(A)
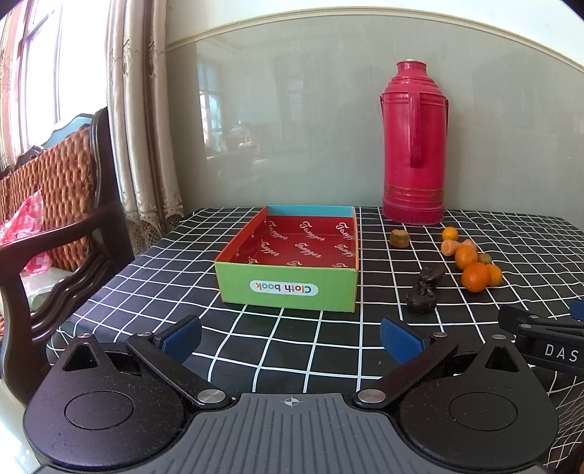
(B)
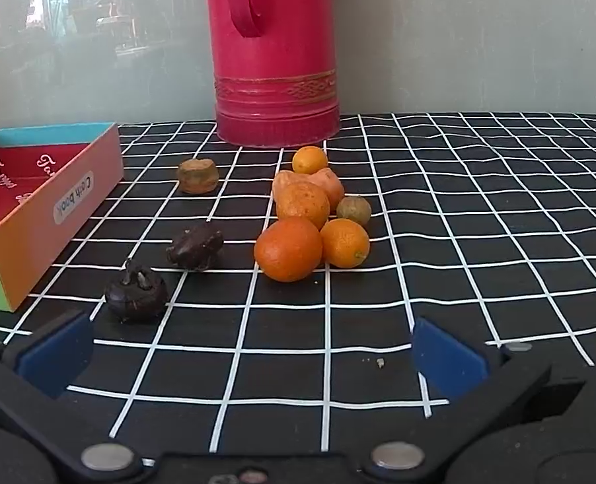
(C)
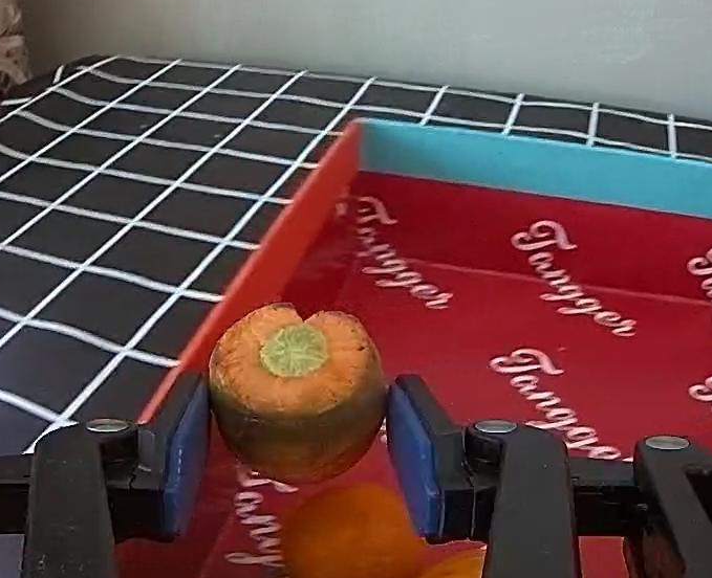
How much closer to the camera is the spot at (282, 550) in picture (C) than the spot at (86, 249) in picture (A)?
0.488 m
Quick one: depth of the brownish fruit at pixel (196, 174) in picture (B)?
0.411 m
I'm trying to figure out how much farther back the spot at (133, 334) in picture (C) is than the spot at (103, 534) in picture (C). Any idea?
0.187 m
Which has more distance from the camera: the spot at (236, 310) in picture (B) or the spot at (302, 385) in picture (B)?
The spot at (236, 310) in picture (B)
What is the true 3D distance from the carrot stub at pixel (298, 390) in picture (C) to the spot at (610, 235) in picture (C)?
0.175 m
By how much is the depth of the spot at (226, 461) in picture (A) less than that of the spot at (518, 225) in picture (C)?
0.239 m
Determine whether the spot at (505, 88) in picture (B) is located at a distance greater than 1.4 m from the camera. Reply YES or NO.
NO
